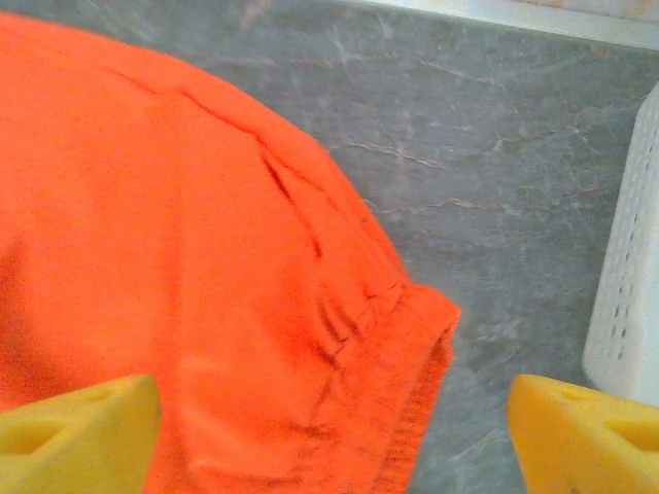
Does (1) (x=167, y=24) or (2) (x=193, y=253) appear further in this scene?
(1) (x=167, y=24)

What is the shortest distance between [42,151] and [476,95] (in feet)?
0.961

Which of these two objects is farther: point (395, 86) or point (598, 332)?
point (395, 86)

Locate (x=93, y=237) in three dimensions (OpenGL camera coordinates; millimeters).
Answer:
(-148, 4, -247)

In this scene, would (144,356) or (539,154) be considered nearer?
(144,356)

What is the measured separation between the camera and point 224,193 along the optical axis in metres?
0.239

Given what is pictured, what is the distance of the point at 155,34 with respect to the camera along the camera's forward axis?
11.64 inches

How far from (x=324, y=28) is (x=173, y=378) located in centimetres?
25.6

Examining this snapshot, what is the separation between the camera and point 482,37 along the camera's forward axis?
28.7 centimetres

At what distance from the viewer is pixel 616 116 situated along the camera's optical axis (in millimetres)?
275

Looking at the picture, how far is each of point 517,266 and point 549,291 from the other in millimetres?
26

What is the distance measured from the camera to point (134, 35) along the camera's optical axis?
0.296m

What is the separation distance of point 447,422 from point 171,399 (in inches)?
6.48

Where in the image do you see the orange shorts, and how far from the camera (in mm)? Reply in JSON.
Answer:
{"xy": [206, 257], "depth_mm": 233}

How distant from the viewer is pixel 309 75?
287 millimetres

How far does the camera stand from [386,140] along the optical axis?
278mm

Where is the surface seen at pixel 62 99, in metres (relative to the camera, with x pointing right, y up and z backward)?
(-0.183, 0.097, -0.268)

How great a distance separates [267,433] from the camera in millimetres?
218
